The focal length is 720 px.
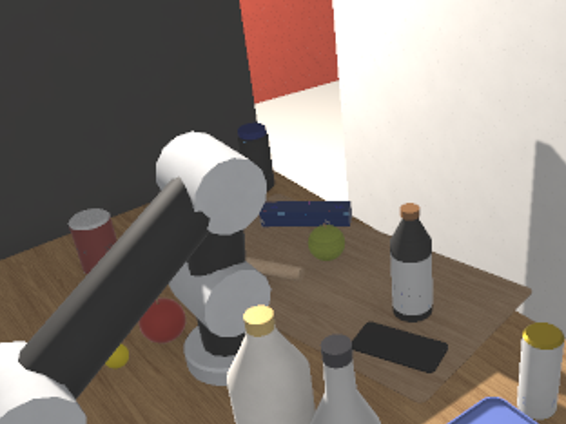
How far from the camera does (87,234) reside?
1337mm

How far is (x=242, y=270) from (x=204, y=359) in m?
0.172

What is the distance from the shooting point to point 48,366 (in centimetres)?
81.0

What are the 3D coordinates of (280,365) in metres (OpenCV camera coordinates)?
(-0.002, 0.154, 0.725)

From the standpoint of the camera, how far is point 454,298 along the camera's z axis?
119.8cm

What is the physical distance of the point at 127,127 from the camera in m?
1.529

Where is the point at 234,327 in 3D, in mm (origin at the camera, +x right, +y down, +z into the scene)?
(-68, 166, 1046)

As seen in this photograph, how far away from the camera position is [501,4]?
4.252 feet

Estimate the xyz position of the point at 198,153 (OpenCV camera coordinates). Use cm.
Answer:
(-10.9, -7.7, 96.3)

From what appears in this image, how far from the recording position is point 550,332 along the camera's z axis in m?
0.901

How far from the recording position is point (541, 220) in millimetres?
1401

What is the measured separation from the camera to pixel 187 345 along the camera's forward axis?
3.697 feet

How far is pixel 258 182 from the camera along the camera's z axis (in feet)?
3.191
